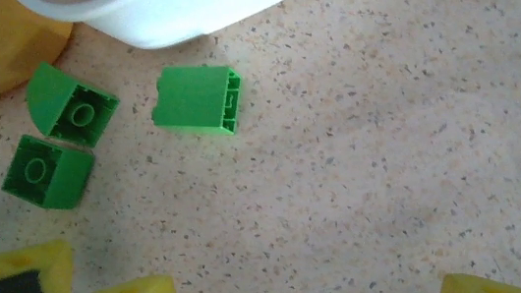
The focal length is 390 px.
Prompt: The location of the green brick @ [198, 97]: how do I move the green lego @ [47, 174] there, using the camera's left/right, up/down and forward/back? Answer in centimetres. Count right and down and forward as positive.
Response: [8.1, -3.8, -1.0]

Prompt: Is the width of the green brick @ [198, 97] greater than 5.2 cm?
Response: No.

